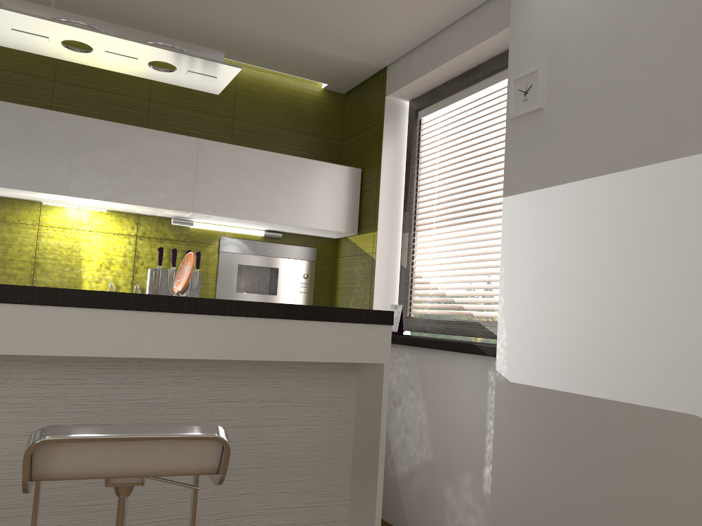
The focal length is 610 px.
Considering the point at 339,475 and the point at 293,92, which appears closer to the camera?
the point at 339,475

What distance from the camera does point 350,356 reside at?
2.19 metres

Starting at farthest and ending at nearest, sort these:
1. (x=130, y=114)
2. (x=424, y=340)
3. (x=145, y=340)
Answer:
1. (x=130, y=114)
2. (x=424, y=340)
3. (x=145, y=340)

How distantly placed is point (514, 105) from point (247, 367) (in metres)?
1.52

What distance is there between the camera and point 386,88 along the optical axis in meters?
3.80

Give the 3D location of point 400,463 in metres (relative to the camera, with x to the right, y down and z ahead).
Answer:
(0.27, 1.07, 3.26)

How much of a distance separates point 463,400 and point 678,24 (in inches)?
68.8

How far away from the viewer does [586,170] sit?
218 cm

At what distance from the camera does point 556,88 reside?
2.35 metres

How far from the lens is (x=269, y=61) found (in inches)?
151

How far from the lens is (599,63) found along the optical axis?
2172 millimetres

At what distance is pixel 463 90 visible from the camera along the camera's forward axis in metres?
3.37

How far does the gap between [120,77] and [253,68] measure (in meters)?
0.85

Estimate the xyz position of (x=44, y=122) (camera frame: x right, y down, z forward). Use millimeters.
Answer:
(-1566, -719, 3103)

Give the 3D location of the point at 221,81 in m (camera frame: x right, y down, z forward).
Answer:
(-0.51, -0.71, 2.37)

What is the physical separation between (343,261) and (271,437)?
1.97 meters

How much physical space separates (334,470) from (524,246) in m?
1.15

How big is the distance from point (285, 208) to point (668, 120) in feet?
7.43

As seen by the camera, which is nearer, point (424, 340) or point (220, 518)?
point (220, 518)

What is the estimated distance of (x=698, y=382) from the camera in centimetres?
174

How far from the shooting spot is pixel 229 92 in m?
3.91

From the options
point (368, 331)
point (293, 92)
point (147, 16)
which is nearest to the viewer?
point (368, 331)

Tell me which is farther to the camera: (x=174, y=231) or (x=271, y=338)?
(x=174, y=231)
